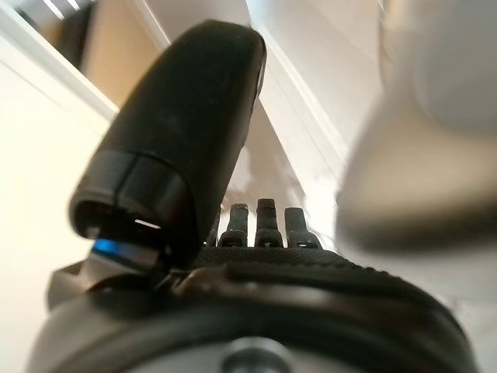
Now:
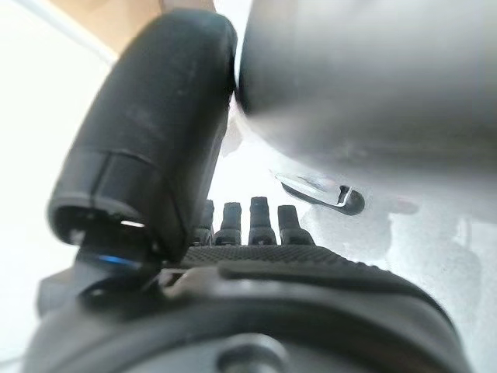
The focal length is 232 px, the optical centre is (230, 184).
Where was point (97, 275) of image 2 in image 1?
moved
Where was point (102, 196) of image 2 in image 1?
moved
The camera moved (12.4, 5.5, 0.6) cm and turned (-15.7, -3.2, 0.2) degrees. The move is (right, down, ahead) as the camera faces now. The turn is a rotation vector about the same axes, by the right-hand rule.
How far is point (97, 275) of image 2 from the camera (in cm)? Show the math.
Match in image 1: it moved, so can't triangulate
Estimated depth ≈ 5.0 cm
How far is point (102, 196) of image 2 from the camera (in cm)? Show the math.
Match in image 1: it moved, so can't triangulate
Estimated depth ≈ 4.5 cm
